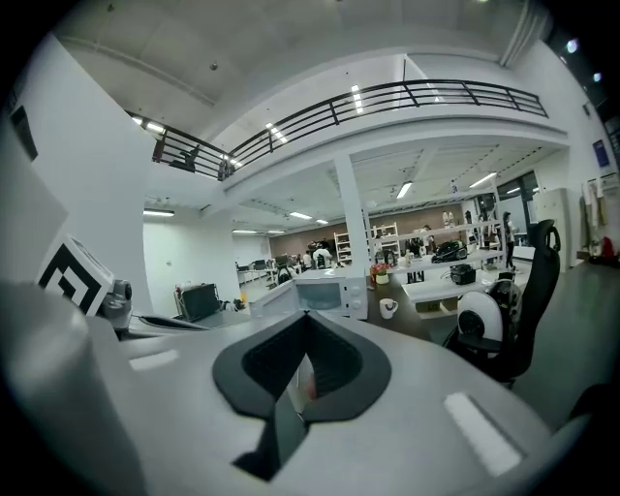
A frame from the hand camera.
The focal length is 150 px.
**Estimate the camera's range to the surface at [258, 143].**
Around 251.2 centimetres

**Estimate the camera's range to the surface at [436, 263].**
Around 147.1 centimetres

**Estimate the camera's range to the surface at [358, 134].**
Around 159.9 centimetres

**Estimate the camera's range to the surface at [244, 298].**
Around 407.2 centimetres

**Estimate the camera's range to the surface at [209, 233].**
Around 357.8 centimetres

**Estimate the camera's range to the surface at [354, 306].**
Around 69.8 centimetres

